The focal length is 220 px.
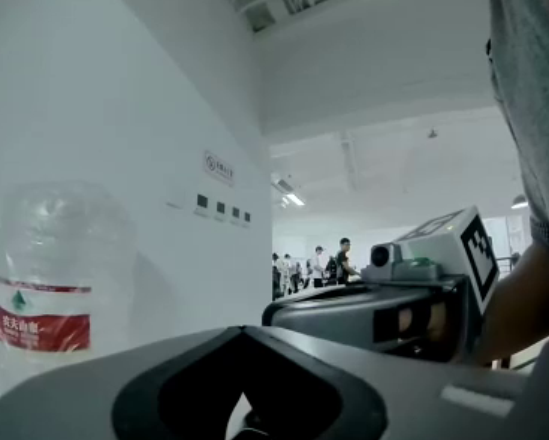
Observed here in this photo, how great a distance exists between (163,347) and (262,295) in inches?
52.30

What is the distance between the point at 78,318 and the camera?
24.0 cm

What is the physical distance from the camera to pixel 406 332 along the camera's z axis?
0.393ft

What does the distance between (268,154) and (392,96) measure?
3.239 ft

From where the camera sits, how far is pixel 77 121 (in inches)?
17.13

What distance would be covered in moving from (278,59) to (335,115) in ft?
2.545

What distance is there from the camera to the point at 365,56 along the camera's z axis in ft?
4.831

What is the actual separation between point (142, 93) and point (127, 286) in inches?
26.26

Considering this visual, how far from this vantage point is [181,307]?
2.453 feet

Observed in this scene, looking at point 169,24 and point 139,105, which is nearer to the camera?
point 139,105

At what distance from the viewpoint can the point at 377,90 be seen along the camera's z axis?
1.446 meters

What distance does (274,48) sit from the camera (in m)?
1.752

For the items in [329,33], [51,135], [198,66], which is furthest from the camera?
[329,33]

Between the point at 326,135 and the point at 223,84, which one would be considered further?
the point at 326,135

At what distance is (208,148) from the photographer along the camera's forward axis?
3.215 ft

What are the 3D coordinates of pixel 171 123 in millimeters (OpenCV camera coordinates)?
(-389, -376, 773)

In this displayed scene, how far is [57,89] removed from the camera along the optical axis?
14.68 inches

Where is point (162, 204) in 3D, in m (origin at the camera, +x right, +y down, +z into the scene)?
(-0.381, -0.055, 0.710)

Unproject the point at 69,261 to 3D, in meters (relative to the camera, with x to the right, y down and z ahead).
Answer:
(-0.290, 0.060, 0.243)

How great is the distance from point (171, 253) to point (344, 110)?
58.44 inches

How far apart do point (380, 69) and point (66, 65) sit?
183.3 centimetres

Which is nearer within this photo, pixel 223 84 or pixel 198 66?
pixel 198 66

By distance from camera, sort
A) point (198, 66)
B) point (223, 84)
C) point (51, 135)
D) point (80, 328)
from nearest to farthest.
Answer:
point (80, 328) → point (51, 135) → point (198, 66) → point (223, 84)
